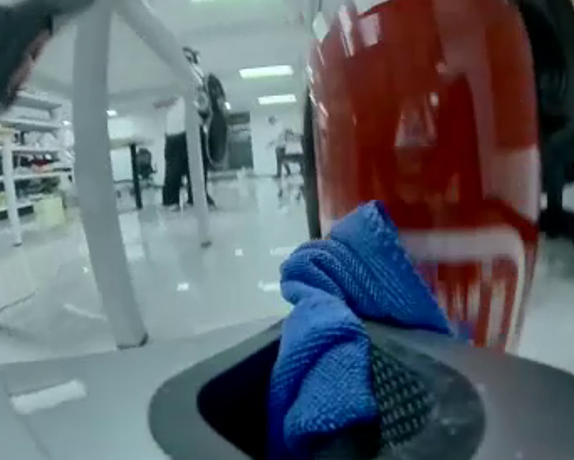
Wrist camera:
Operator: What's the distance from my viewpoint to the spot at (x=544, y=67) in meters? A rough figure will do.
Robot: 0.28 metres
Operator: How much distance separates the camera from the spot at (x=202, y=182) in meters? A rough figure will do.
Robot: 1.10 metres
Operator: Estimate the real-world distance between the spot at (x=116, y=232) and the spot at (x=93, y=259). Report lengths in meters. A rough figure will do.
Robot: 0.07 metres
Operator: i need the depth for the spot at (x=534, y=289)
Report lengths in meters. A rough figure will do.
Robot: 0.45 metres
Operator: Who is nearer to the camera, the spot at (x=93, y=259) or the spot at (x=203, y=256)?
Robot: the spot at (x=93, y=259)
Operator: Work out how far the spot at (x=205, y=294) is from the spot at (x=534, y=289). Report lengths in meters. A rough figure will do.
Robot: 0.88 metres
